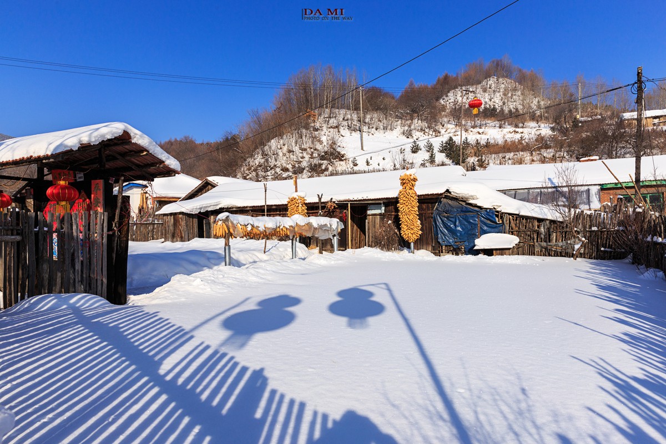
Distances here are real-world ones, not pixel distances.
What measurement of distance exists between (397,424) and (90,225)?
5.91 metres

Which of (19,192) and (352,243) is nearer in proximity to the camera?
(19,192)

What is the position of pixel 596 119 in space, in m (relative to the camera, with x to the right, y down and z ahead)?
(32.31, -12.54, 44.28)

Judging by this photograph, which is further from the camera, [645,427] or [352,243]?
[352,243]

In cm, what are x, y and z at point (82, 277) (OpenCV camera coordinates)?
(-418, 93, 604)

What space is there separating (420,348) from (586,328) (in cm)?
241

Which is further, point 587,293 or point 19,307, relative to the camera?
point 587,293

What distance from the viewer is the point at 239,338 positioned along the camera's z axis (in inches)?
171

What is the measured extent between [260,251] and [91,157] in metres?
7.68

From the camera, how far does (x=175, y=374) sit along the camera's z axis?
324 cm

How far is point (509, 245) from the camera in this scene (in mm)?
14539

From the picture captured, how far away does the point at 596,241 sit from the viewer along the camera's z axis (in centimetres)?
1369

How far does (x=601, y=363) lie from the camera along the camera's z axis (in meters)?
3.53

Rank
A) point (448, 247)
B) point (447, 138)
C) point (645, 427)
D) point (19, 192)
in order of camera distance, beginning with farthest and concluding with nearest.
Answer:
point (447, 138) > point (448, 247) > point (19, 192) > point (645, 427)

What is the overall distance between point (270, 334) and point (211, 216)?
63.9ft

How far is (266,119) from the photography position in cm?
5019

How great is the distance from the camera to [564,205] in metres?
14.6

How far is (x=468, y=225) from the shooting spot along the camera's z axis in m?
15.8

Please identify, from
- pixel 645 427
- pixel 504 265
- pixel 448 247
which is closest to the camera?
pixel 645 427

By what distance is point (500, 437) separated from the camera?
234 cm

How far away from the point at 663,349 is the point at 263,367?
4.23 metres

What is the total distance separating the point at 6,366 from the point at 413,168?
15.4m

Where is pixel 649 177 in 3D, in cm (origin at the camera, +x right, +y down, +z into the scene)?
(1744, -246, 1995)
